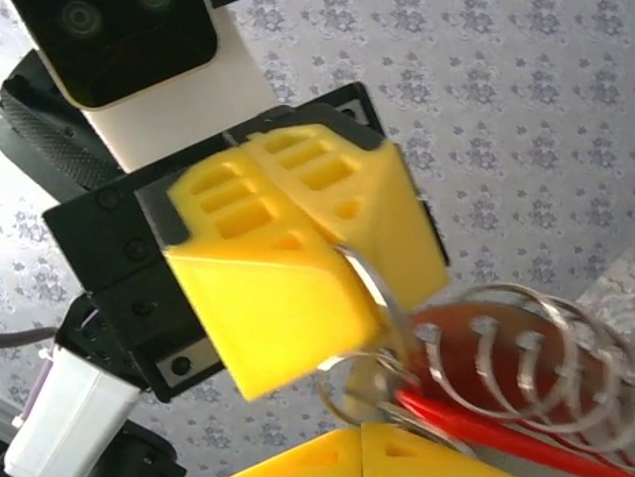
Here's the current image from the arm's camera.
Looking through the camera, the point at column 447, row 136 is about 70 centimeters away.
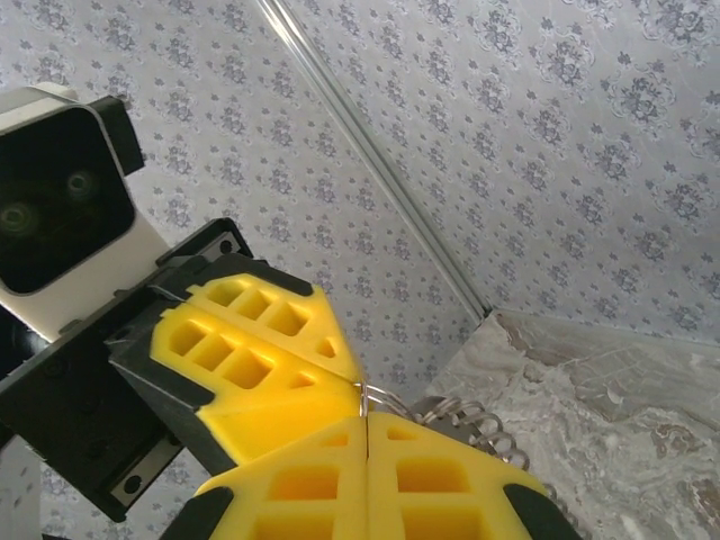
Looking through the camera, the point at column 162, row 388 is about 11 centimeters away.
